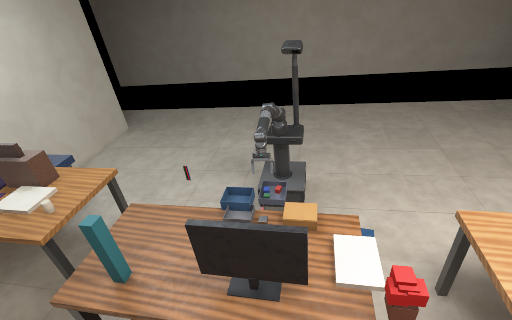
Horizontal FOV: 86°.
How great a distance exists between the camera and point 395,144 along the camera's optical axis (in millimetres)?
3709

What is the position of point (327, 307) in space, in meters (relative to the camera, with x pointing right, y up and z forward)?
(0.324, -0.669, 1.244)

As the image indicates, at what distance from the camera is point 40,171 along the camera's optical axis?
2294 mm

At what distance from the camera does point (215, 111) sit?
5.413 meters

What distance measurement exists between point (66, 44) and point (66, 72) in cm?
39.1

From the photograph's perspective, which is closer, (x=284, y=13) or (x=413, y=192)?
(x=413, y=192)

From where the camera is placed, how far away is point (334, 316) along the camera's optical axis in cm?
120.8

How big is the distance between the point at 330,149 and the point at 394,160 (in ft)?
2.627

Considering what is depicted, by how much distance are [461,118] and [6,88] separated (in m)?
6.007

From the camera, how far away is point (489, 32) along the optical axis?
5525 mm

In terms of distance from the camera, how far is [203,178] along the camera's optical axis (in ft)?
11.511

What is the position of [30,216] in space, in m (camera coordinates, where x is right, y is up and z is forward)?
(-1.668, -0.418, 2.030)

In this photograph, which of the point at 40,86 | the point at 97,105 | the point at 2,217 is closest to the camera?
the point at 2,217

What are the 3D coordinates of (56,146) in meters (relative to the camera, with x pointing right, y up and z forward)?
(-2.704, 0.183, 3.720)

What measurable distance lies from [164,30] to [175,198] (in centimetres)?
518.5

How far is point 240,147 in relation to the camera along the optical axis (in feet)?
13.412

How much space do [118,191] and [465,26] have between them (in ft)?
22.796

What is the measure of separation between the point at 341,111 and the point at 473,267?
10.372 feet

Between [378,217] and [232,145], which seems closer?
[378,217]

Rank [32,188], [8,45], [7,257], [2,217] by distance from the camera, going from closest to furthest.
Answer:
1. [2,217]
2. [32,188]
3. [7,257]
4. [8,45]

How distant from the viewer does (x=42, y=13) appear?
3.506 metres

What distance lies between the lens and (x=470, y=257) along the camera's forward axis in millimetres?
2189

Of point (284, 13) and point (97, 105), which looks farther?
point (284, 13)
